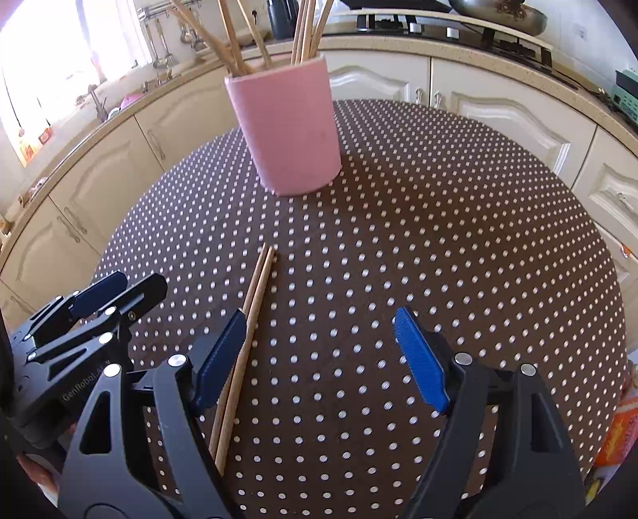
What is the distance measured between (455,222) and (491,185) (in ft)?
0.245

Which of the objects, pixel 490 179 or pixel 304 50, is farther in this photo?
pixel 490 179

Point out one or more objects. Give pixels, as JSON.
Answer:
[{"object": "orange packet", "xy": [622, 435]}]

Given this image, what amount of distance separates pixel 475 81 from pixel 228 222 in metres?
0.549

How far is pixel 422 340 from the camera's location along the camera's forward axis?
8.5 centimetres

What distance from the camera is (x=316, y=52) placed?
160 mm

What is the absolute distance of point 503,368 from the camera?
3.95 inches

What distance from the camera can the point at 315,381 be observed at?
0.392ft

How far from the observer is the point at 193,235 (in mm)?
205

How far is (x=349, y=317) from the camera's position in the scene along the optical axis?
5.51 inches

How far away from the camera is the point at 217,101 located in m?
0.837

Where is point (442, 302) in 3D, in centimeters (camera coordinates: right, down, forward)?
(7.4, 3.4, 13.5)

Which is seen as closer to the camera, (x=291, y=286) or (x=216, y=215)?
(x=291, y=286)

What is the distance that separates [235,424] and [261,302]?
3.18 inches

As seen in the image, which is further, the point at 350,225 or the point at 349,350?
the point at 350,225

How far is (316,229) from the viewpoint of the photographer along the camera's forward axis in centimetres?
18.5

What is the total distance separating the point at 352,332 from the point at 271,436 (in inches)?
3.02

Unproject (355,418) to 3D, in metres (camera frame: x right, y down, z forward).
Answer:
(0.018, 0.089, 0.103)
